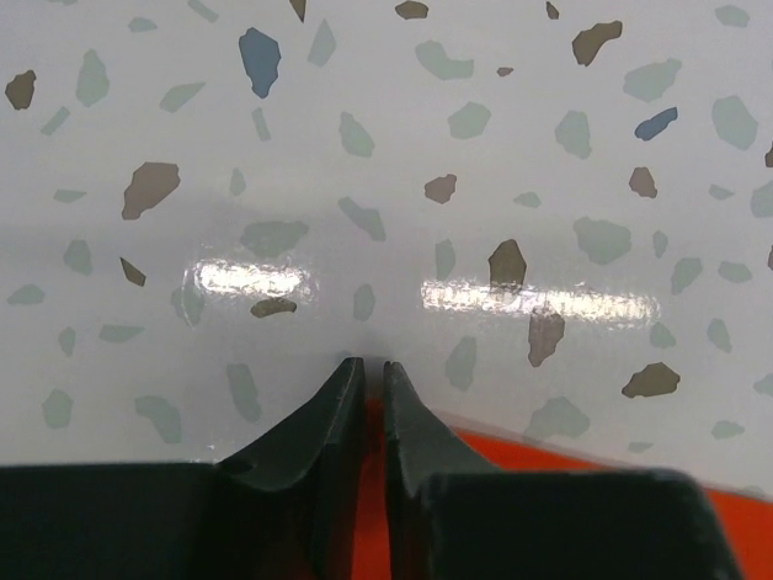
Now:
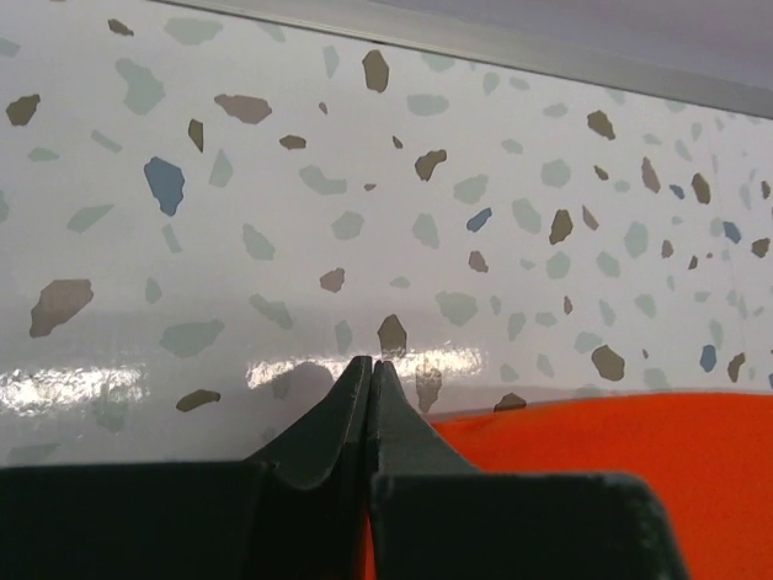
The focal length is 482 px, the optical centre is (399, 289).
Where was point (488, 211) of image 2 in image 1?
[672, 112]
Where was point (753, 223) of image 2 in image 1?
out of view
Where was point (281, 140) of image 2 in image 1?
[397, 8]
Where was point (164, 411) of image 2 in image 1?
[239, 314]
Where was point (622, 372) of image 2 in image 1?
out of view
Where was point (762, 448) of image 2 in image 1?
out of view
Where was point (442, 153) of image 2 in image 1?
[616, 26]
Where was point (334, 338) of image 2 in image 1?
[433, 259]
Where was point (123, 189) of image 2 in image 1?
[216, 64]
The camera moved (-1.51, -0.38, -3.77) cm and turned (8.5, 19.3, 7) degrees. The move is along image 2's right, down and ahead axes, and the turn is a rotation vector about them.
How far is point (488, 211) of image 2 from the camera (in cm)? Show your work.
Match in image 1: (672, 112)
Lens distortion: small
Corrected for the turn = (672, 112) rotated by (-8.5, -19.3, -7) degrees = (464, 186)
Disparity in y = 186 - 211 = -25 px
Pixels from centre = 186 - 289 = -103 px
Depth = (focal length * move down - pixels from centre * move ahead) / disparity = (482 * (-0.38) - (-103) * (-3.77)) / (-25) = (-183.16 - 388.31) / (-25) = -571.47 / (-25) = 22.9 cm
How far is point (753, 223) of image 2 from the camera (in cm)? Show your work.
Match in image 1: out of view, so can't triangulate
Estimated depth ≈ 29.2 cm
